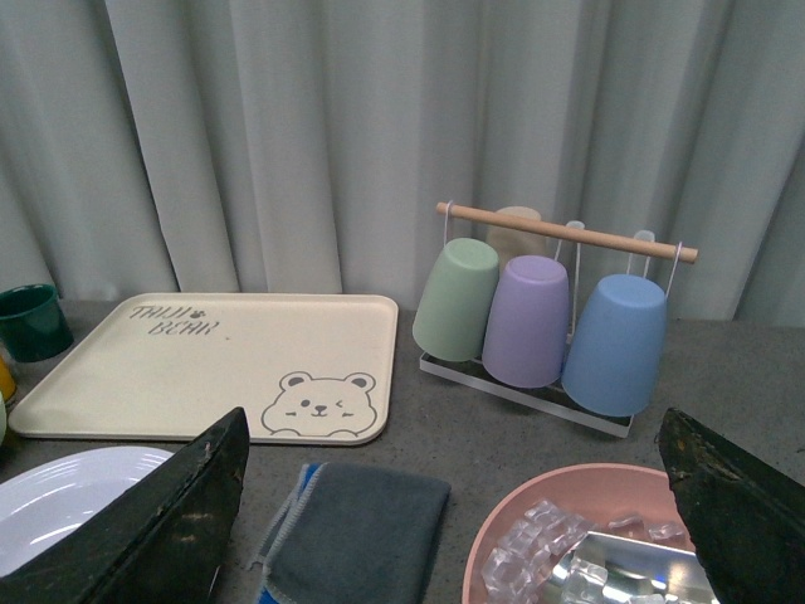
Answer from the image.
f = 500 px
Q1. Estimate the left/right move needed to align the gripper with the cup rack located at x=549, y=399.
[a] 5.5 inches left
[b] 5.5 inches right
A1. [b] 5.5 inches right

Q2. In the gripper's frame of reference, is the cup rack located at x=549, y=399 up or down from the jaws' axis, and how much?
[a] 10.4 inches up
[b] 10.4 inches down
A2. [b] 10.4 inches down

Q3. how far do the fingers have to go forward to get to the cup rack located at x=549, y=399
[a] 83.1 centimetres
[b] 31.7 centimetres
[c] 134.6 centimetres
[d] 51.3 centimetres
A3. [b] 31.7 centimetres

